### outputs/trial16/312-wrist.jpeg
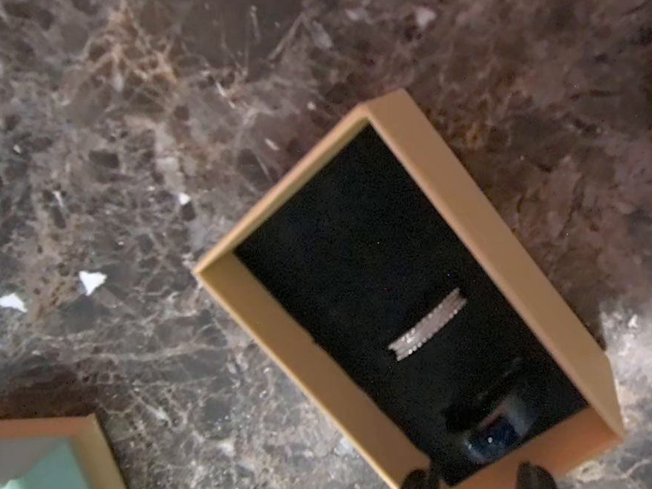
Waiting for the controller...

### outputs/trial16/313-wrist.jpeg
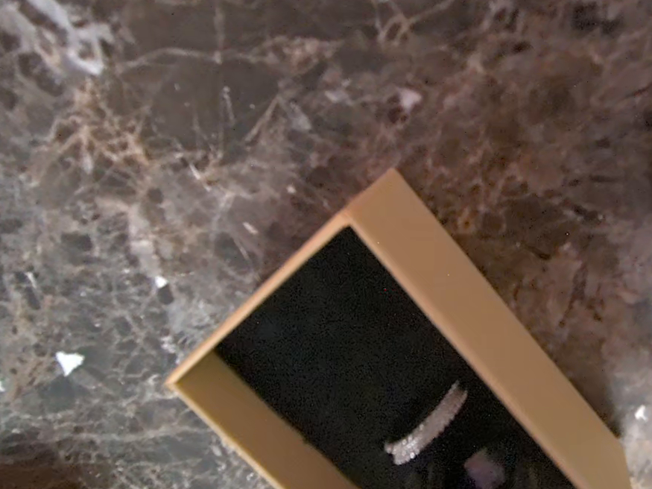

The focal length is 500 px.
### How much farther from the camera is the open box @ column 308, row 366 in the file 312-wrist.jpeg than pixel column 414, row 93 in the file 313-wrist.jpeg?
0.022 meters.

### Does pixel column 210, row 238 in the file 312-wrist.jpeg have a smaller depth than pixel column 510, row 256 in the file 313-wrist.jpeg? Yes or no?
No.

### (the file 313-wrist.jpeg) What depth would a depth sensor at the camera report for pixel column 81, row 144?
0.127 meters.

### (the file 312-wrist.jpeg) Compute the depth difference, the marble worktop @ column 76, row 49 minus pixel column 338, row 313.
0.020 meters.

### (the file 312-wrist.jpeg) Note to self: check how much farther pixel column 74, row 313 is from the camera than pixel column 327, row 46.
0.057 meters.

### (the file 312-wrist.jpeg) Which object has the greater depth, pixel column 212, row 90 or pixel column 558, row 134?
Pixel column 212, row 90.

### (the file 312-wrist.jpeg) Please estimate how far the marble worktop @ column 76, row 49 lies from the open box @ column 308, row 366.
0.087 meters.

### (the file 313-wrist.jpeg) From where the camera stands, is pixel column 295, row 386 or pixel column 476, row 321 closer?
Pixel column 476, row 321.

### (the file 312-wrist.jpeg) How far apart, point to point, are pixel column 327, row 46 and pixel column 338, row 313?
0.054 meters.

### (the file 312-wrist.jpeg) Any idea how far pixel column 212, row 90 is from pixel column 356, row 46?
0.036 meters.

